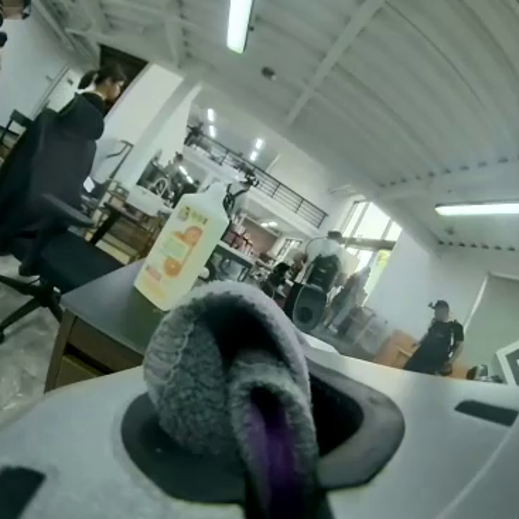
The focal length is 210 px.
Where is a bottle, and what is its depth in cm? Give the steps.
Position in the image: (194, 229)
Endpoints: (163, 230), (208, 256)
Apparent size = √((208 - 163)² + (256 - 230)²) = 52 px
Actual size ≈ 10.5 cm
Depth = focal length × actual size / apparent size = 210 × 10.5 / 52 = 42.4 cm
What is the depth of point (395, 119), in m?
1.941
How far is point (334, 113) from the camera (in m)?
2.465
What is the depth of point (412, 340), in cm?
298.2
